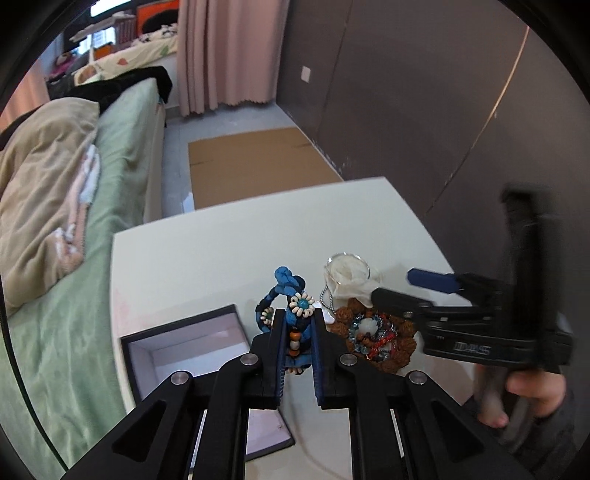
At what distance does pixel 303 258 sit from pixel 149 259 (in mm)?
184

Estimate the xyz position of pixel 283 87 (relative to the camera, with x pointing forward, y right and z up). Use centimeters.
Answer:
(126.4, -9.5, 118.3)

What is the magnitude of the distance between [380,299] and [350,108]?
941 millimetres

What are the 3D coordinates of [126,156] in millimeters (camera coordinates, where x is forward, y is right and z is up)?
(363, -379, 223)

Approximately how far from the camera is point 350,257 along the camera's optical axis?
10.47 inches

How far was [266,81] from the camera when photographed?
1.19m

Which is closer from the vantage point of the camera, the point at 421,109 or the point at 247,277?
the point at 247,277

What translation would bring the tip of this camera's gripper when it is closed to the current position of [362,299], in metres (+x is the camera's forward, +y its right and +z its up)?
(0.080, 0.064, -0.007)

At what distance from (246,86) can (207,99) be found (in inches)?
11.03

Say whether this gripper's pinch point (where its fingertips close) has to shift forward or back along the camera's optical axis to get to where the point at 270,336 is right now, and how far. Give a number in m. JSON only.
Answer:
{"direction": "back", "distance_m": 0.035}

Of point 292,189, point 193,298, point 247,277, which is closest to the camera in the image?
point 193,298

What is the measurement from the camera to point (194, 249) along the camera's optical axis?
24.3 cm

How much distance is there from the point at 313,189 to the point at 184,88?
53.38 inches

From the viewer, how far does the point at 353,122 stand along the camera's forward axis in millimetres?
826

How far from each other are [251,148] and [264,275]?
41.32 inches

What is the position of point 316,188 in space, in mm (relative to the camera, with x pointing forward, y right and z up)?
(323, 28, 101)

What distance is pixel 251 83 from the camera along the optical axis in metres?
1.19

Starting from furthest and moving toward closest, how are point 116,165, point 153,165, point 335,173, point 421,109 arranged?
point 335,173
point 153,165
point 421,109
point 116,165

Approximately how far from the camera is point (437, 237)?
2.081ft

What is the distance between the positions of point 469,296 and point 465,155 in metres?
0.52

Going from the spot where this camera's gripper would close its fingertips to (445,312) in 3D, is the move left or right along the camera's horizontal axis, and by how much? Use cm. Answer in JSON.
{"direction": "right", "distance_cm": 9.5}

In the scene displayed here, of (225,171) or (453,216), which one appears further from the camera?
(225,171)

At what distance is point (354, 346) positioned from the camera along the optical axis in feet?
0.66

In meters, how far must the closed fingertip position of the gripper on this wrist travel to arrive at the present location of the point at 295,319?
0.02

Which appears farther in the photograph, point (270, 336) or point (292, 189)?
point (292, 189)

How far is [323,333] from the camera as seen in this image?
0.10 meters

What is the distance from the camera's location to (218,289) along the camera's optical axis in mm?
224
